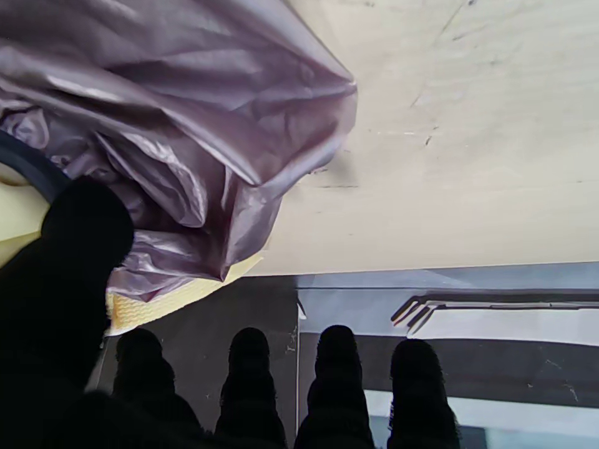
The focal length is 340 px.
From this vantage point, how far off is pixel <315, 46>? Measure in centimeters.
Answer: 11.2 cm
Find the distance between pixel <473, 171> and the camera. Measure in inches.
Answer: 7.6 in
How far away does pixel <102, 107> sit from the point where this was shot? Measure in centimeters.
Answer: 9.5 cm
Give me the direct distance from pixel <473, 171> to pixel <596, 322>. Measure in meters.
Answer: 0.305 m
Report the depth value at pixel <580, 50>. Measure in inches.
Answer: 4.7 in
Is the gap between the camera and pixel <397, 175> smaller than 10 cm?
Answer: no
